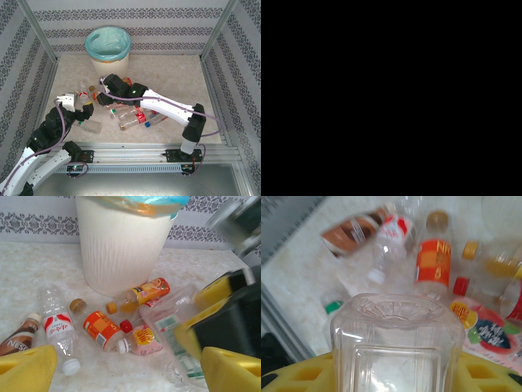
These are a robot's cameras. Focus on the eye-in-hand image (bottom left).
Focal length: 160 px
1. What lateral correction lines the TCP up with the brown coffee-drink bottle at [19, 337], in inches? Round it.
Left 9 in
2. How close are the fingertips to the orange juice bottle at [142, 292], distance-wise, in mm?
357 mm
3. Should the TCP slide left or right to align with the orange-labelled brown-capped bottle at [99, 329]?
Left
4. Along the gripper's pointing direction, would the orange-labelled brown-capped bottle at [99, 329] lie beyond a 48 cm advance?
No
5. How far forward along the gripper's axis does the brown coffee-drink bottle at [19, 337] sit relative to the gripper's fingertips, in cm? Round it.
17 cm
